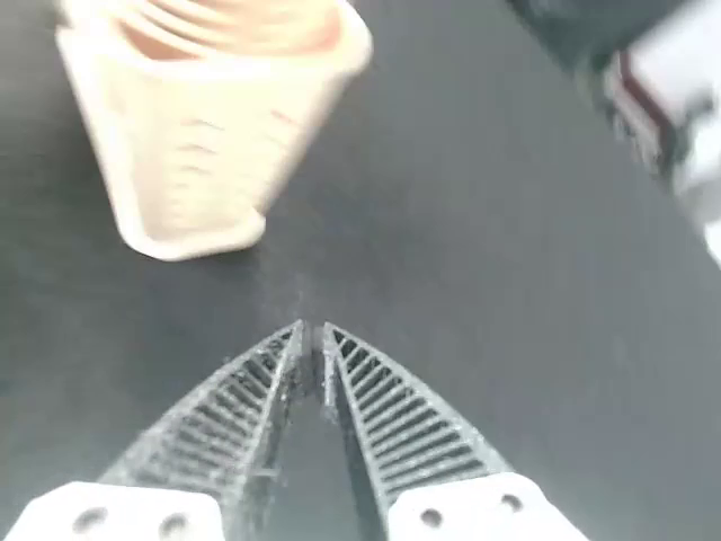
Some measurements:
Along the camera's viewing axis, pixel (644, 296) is 39.3 cm out.
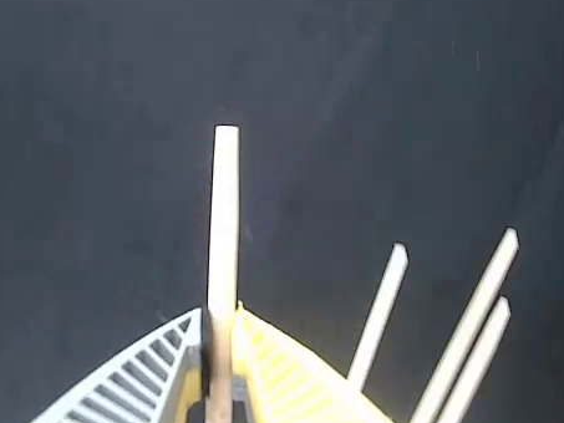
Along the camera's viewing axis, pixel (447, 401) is 27.3 cm out.
